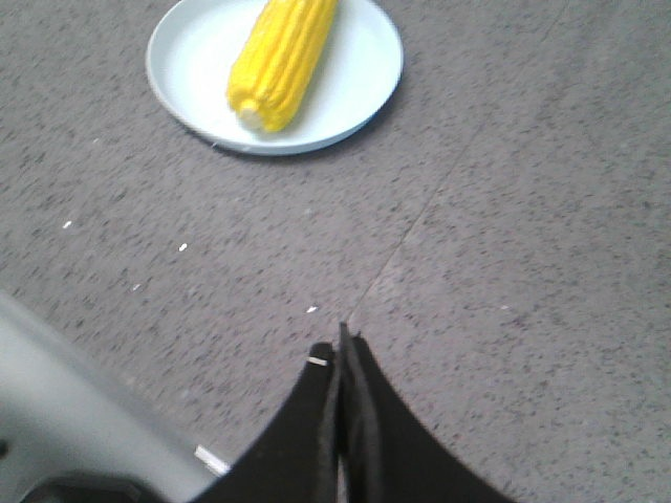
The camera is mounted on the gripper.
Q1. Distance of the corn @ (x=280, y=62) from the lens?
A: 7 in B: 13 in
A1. B

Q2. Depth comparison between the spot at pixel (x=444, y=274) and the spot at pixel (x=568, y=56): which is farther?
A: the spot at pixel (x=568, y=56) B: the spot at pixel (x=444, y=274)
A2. A

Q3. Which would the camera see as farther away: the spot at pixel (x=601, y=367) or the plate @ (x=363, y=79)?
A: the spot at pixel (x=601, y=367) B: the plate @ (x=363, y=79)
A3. B

